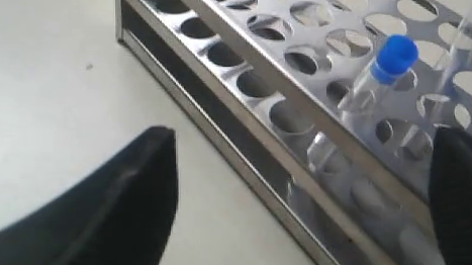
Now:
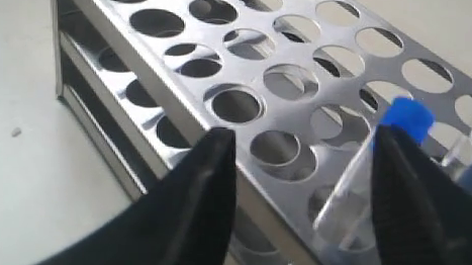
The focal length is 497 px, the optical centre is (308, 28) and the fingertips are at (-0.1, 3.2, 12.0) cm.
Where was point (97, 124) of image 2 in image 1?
[154, 58]
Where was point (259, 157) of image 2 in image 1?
[291, 61]
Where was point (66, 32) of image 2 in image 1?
out of view
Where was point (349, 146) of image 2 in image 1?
[356, 56]
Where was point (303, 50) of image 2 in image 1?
out of view
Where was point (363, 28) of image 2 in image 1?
out of view
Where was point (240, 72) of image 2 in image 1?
[272, 7]
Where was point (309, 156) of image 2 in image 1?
[326, 61]
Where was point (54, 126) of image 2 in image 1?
[117, 63]
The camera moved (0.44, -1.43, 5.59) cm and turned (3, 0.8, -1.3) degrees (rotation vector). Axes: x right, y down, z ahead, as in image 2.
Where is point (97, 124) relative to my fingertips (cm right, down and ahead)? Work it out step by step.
Same point in image 1: (154, 58)
Lens distortion: small
Without the rotation = (154, 58) rotated by (-3, -0.8, 1.3) degrees = (145, 81)
Disparity in x = 145 - 97 = 48 px
Pixels from centre = 145 - 308 = -163 px
Depth = (focal length * move right - pixels from centre * move ahead) / disparity = (497 * 0.44 - (-163) * 5.59) / 48 = (218.68 - (-911.17)) / 48 = 1129.85 / 48 = 23.5 cm
Right of the camera = (x - centre x) * depth / focal length = (97 - 308) * 23.5 / 497 = -10.0 cm
Down from the camera = (y - centre y) * depth / focal length = (124 - 28) * 23.5 / 497 = 4.5 cm
Offset = (right, down, depth) - fingertips = (-10.0, 4.5, 23.5) - (-0.1, 3.2, 12.0) = (-9.9, 1.3, 11.5) cm
If I closed now, would that point be between the fingertips? no
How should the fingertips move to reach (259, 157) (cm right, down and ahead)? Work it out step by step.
Same point in image 1: (291, 61)
Lens distortion: small
Without the rotation = (291, 61) rotated by (-3, -0.8, 1.3) degrees = (283, 87)
Disparity in y = 87 - 157 = -70 px
Pixels from centre = 87 - 28 = 59 px
Depth = (focal length * move down - pixels from centre * move ahead) / disparity = (497 * (-1.43) - 59 * 5.59) / (-70) = (-710.71 - 329.81) / (-70) = -1040.52 / (-70) = 14.9 cm
Right of the camera = (x - centre x) * depth / focal length = (259 - 308) * 14.9 / 497 = -1.5 cm
Down from the camera = (y - centre y) * depth / focal length = (157 - 28) * 14.9 / 497 = 3.9 cm
Offset = (right, down, depth) - fingertips = (-1.5, 3.9, 14.9) - (-0.1, 3.2, 12.0) = (-1.4, 0.7, 2.9) cm
If I closed now, would that point be between the fingertips? no
